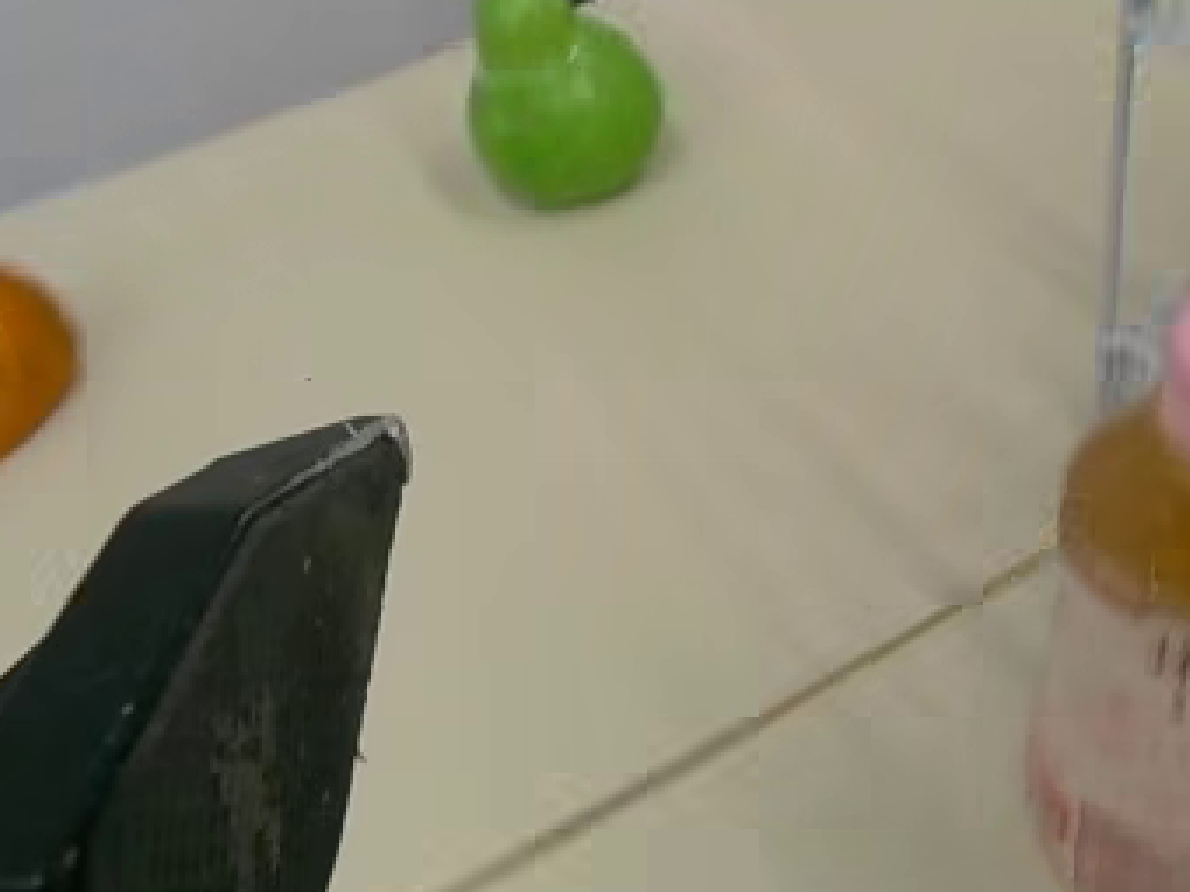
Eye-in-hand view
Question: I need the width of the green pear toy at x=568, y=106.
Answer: 0.070 meters

